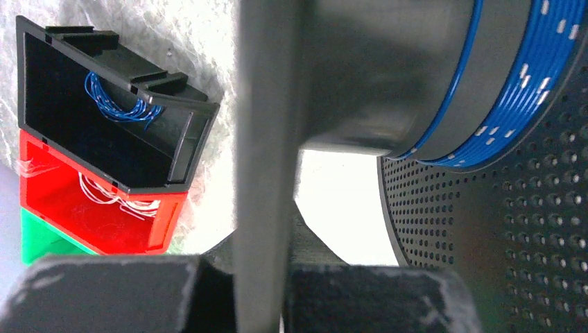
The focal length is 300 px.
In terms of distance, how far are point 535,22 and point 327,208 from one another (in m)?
0.292

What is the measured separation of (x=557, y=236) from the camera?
6.9cm

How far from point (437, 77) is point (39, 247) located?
56.0 centimetres

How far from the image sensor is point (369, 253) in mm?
358

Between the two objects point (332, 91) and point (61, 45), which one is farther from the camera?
point (61, 45)

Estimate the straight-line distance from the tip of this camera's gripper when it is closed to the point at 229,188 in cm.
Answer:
23.7

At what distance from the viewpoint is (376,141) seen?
0.087 metres

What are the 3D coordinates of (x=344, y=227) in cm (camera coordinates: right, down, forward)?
(6.0, 6.9, 35.3)

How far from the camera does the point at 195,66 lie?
0.319 m

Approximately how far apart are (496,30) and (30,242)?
1.829 feet

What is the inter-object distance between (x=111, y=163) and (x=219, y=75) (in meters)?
0.154

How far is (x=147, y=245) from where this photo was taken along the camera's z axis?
15.63 inches

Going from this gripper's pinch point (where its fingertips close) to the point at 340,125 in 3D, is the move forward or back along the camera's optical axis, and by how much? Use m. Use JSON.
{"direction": "back", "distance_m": 0.068}

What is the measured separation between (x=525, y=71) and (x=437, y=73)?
22mm

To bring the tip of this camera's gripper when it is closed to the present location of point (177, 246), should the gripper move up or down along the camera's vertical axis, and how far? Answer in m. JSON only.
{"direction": "down", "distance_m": 0.100}

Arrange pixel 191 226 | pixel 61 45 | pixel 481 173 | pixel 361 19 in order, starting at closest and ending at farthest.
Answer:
pixel 361 19
pixel 481 173
pixel 61 45
pixel 191 226

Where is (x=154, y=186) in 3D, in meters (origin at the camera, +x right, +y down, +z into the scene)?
(-0.153, 0.020, 0.328)

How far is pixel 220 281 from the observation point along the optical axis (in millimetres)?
40

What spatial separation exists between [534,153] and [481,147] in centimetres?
1.3

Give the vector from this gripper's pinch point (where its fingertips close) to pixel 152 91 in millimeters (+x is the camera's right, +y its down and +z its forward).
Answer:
(-120, -86, 118)

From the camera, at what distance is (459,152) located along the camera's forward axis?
91mm

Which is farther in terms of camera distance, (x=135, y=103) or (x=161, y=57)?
(x=135, y=103)

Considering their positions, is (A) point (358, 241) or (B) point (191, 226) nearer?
(A) point (358, 241)

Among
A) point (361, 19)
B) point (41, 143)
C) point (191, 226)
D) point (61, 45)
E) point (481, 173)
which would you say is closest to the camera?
point (361, 19)

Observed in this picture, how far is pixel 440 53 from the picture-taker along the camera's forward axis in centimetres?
6.9

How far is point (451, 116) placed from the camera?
7.8cm

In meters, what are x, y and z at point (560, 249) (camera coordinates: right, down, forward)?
(0.061, 0.019, 0.068)
